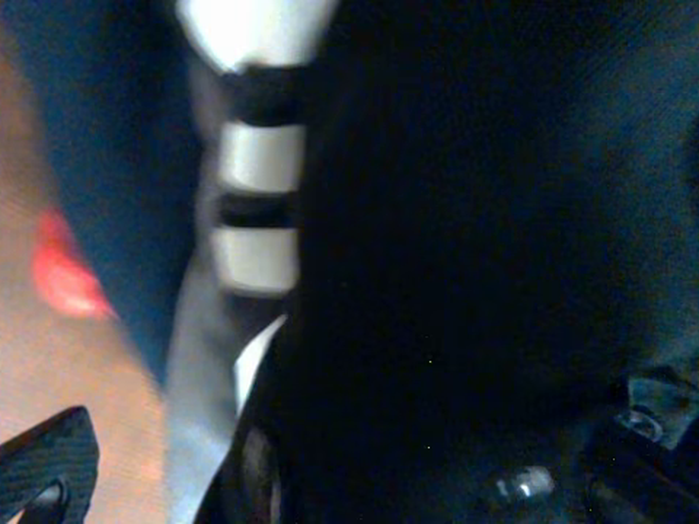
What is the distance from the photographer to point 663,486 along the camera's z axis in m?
0.068

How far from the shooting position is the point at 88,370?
0.724ft

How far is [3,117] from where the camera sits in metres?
0.198

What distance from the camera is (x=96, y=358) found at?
0.222m

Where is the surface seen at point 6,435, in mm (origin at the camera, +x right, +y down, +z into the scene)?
(-157, 80, 207)

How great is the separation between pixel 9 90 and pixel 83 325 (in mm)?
109

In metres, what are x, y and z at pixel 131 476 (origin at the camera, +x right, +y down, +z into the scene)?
(-0.107, 0.106, 0.226)

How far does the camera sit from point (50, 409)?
0.215 meters

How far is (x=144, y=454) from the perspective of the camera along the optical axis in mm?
226

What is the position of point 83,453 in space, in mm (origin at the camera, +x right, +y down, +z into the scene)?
(-52, 37, 89)

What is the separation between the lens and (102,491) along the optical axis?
0.224m

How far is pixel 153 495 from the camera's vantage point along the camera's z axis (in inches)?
9.11

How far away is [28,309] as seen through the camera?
209 mm
